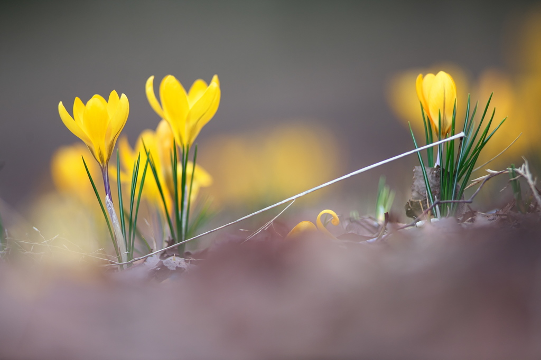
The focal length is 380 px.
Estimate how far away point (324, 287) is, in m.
0.128
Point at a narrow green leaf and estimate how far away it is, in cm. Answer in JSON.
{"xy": [103, 211], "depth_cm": 21.0}
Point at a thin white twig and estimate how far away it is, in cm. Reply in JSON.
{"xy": [295, 197], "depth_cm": 18.7}
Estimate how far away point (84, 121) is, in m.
0.202
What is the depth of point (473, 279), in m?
0.124
